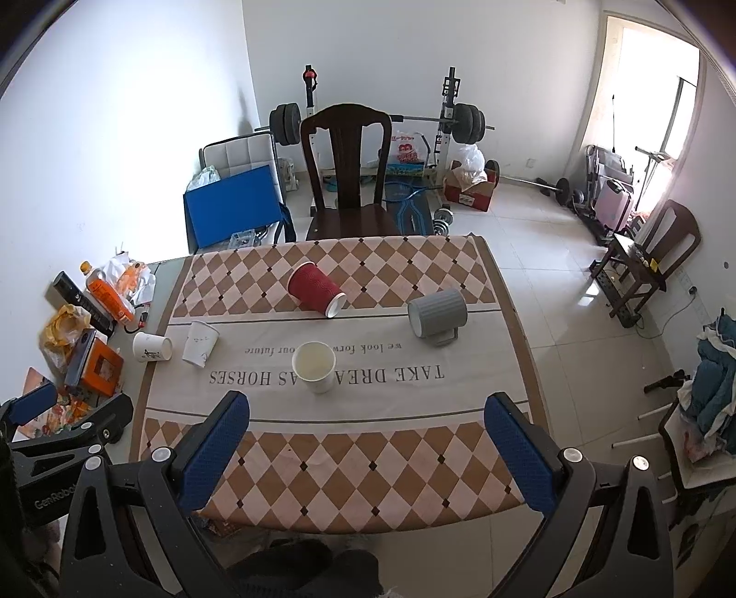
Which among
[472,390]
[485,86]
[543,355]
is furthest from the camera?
[485,86]

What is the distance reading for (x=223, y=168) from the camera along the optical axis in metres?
1.217

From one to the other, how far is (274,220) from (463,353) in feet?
3.592

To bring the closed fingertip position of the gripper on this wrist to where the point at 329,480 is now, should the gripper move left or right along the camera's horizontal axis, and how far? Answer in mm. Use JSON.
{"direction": "left", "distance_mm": 63}

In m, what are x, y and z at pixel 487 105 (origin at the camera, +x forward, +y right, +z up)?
(1.765, 1.043, 1.761)

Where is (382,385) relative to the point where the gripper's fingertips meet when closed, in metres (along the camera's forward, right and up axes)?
(0.400, 0.031, -0.102)

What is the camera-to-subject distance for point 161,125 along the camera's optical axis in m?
0.748

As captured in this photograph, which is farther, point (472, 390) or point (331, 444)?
point (472, 390)

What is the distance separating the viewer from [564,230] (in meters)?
2.000

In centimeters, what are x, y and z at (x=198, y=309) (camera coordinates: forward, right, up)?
(64.0, -43.0, 0.7)

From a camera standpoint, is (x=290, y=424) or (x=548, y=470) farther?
(x=290, y=424)

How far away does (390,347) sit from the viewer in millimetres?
576

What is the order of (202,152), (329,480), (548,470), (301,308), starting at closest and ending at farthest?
(548,470), (329,480), (301,308), (202,152)

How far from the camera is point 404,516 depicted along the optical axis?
38.4 cm

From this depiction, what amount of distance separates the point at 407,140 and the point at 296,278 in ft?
5.713

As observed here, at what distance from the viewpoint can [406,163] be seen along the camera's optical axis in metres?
1.900

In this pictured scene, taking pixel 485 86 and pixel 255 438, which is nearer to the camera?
pixel 255 438

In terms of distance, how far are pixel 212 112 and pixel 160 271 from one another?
1.124 metres

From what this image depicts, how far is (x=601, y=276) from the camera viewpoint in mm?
1652

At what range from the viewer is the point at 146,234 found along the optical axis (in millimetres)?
816

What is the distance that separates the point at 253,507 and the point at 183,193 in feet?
4.279

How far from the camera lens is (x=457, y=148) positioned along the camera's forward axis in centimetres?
186.0

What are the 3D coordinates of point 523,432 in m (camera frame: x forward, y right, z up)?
(0.079, 0.053, -0.040)

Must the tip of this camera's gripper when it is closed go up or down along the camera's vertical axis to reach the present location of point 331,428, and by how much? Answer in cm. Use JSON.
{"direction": "down", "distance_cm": 17.4}

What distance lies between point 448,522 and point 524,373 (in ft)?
1.121

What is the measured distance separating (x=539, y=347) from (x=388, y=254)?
1.161 m

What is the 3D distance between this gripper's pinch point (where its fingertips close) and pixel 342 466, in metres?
0.390
